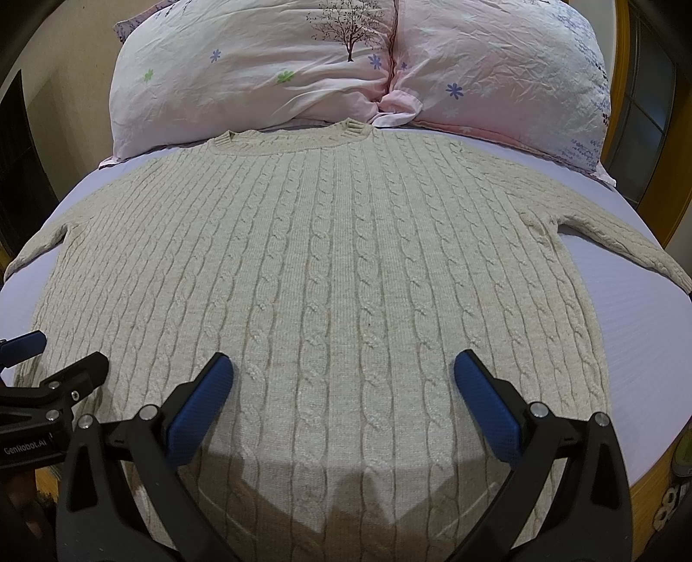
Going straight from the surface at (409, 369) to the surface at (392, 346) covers 1.3 cm.
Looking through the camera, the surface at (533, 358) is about 10.6 cm away.
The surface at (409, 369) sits 10.8 cm from the camera.
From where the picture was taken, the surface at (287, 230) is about 16.8 cm away.
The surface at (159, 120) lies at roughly 28.6 cm from the camera.
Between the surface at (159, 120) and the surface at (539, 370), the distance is 53.3 cm.
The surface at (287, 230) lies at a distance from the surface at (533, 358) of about 16.2 cm.
